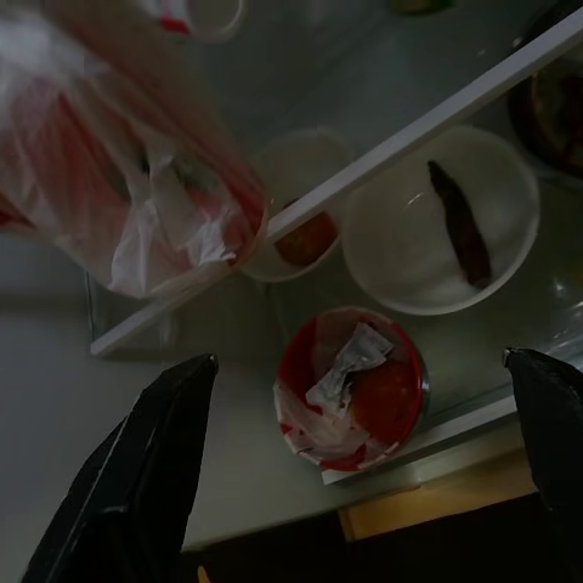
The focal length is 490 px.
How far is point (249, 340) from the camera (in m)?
0.45
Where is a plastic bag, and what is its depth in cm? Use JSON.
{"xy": [100, 157], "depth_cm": 20.6}
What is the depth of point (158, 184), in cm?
21.1
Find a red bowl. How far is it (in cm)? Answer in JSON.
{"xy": [354, 386], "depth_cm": 40.7}
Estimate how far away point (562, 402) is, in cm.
8.5
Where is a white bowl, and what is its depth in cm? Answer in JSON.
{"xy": [439, 225], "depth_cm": 42.0}
